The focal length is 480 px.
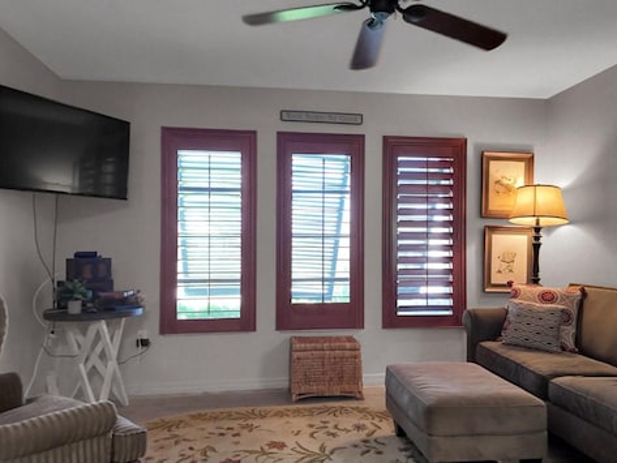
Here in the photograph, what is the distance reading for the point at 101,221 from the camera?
13.0 feet

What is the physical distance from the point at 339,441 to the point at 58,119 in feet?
9.23

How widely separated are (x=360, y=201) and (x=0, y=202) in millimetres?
2650

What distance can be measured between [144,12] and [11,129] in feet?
3.56

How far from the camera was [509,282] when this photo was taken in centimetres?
430

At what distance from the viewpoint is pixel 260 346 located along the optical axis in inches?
162

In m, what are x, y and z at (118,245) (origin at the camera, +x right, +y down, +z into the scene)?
(-1.55, 0.12, 3.99)

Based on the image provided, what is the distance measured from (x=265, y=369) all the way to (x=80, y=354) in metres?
1.44

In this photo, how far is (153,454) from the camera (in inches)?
111

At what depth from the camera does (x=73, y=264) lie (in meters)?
3.65

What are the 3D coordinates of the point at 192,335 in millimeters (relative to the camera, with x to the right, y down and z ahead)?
(-962, 867, 4052)

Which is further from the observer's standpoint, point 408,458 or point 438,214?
point 438,214

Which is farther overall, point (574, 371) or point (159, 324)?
point (159, 324)

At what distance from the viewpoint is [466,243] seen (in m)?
4.32

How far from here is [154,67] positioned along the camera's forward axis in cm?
371

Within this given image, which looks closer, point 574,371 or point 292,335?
point 574,371

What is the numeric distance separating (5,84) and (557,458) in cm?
409

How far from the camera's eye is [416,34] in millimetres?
3100

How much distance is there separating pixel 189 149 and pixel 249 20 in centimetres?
205

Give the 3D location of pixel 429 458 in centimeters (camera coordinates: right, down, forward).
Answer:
(61, 113, 239)

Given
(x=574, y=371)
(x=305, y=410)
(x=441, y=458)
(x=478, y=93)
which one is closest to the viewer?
(x=441, y=458)

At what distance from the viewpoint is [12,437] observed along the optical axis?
172 centimetres

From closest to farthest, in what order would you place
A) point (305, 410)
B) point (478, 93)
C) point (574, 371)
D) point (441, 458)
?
point (441, 458)
point (574, 371)
point (305, 410)
point (478, 93)
